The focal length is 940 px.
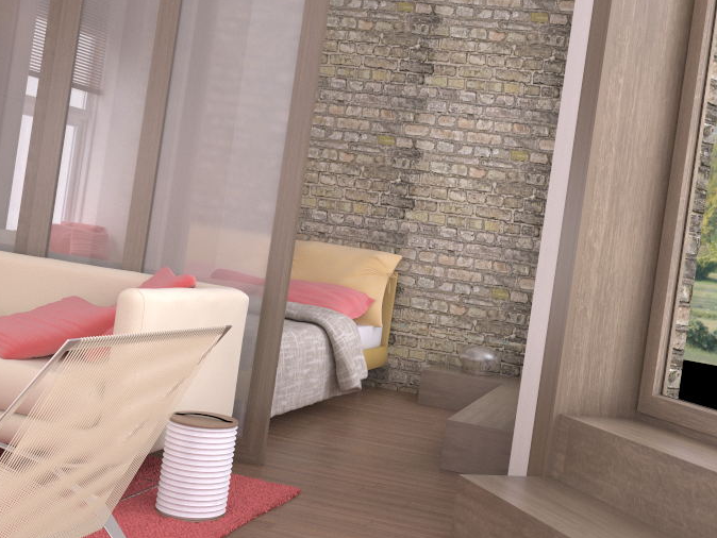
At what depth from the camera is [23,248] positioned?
15.2 ft

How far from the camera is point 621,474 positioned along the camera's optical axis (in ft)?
10.4

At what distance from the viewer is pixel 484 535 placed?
10.4 ft

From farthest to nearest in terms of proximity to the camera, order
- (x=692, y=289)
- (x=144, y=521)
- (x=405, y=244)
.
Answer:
(x=405, y=244) → (x=692, y=289) → (x=144, y=521)

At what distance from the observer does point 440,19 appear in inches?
270

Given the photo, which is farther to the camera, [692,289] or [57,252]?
[57,252]

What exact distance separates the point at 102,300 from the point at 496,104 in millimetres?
3585

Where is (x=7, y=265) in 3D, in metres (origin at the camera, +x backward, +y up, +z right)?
(-4.26, 0.02, -1.53)

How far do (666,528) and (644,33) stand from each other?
6.04ft

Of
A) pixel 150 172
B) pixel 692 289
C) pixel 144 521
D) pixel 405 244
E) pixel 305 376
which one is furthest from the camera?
pixel 405 244

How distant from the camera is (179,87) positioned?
4318mm

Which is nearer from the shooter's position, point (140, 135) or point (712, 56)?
point (712, 56)

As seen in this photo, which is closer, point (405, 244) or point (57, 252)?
point (57, 252)

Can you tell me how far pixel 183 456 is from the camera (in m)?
3.20

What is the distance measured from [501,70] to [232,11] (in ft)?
9.68

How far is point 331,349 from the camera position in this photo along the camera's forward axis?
5576 millimetres

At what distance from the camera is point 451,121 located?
682 cm

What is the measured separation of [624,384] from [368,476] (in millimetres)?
1228

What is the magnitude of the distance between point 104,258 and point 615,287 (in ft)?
7.67

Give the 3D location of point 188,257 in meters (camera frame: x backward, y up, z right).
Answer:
(-4.29, 0.05, -0.75)

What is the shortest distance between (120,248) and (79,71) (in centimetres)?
86

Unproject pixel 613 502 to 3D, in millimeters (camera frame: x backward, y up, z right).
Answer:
(-3190, -800, 872)

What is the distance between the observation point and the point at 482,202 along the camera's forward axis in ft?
22.1
